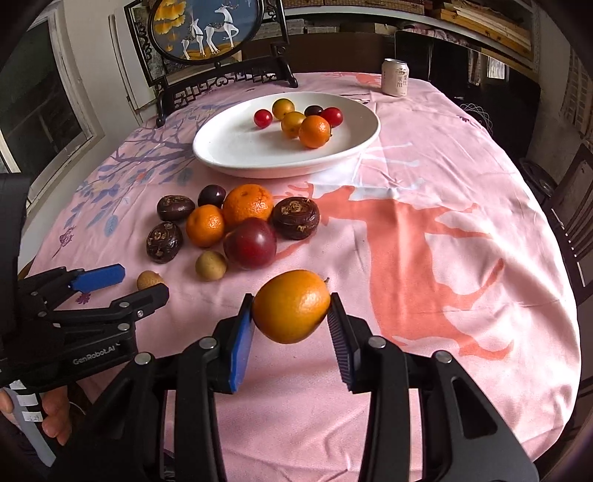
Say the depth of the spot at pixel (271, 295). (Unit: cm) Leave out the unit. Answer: 10.4
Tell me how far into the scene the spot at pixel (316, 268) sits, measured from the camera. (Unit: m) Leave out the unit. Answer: 0.173
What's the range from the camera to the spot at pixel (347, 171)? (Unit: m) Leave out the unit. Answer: 0.240
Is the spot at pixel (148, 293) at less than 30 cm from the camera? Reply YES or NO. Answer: YES
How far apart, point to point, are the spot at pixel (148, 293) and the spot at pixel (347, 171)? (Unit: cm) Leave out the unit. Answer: 22.5
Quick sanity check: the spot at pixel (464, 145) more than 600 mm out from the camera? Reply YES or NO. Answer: NO
